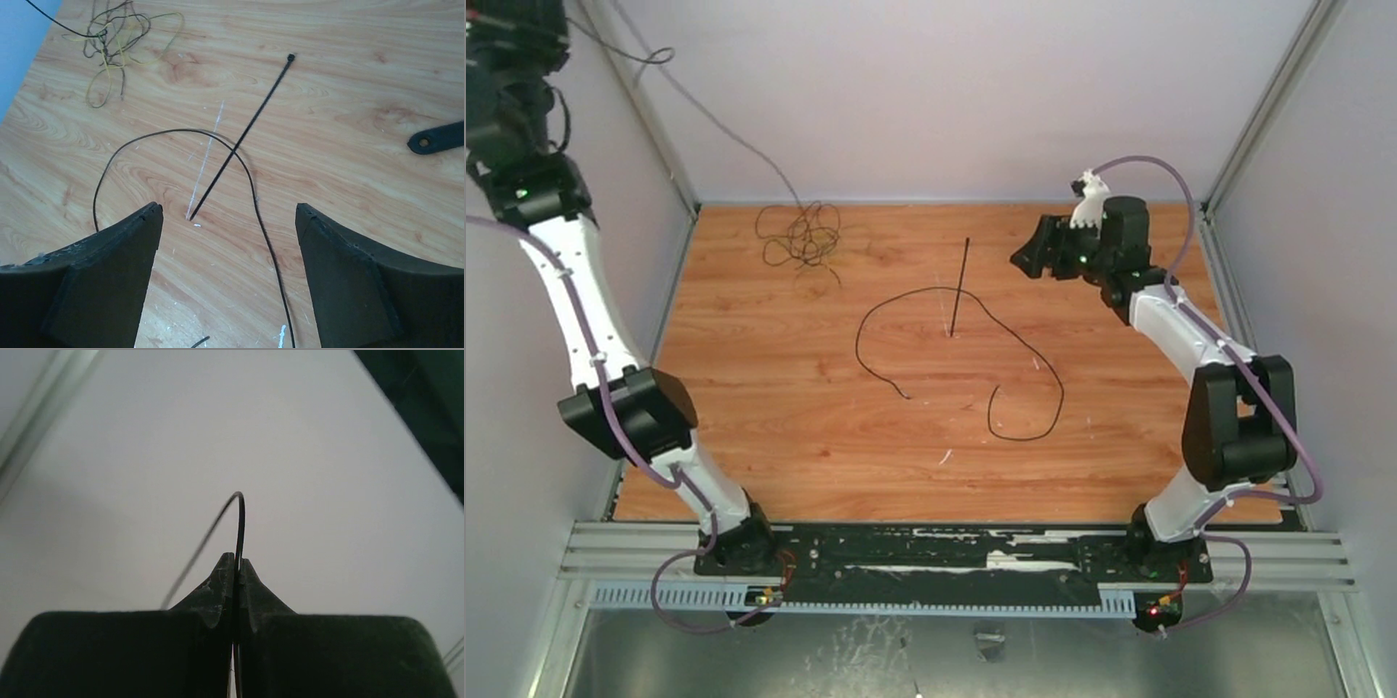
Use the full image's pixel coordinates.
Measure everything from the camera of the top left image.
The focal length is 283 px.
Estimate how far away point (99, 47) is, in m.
0.545
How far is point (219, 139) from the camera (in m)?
0.377
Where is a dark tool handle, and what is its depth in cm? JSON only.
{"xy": [435, 138], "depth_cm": 26.7}
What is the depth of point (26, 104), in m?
0.606
